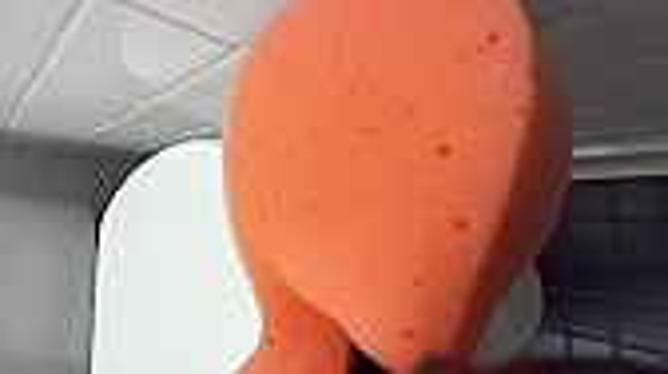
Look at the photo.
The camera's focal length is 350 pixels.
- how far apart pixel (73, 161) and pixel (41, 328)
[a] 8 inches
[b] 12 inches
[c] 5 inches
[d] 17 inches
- b
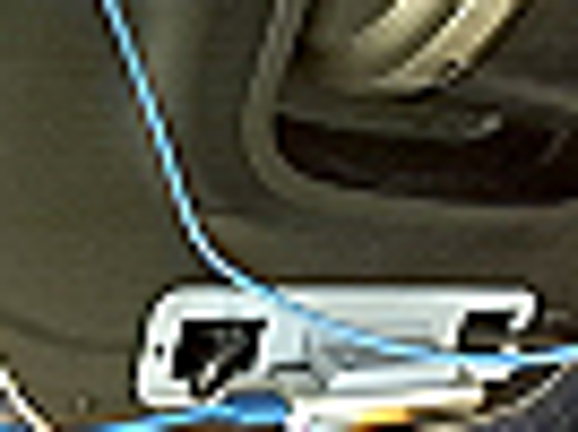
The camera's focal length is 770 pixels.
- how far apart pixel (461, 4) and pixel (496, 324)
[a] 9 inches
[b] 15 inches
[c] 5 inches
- a
